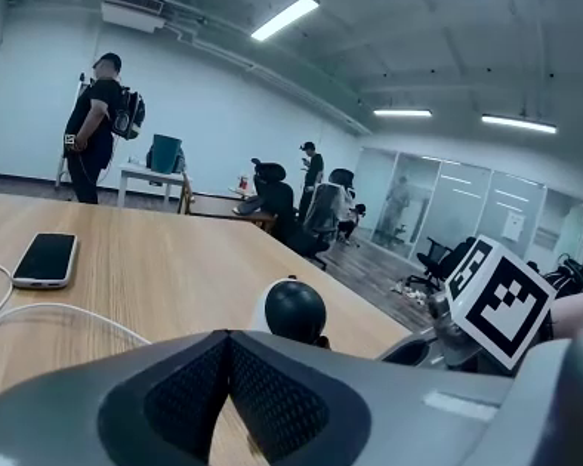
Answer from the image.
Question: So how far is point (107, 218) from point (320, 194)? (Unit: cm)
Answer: 214

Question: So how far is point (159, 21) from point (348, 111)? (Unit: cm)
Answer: 425

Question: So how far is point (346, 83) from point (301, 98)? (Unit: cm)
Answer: 129

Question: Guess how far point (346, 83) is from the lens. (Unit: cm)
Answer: 480

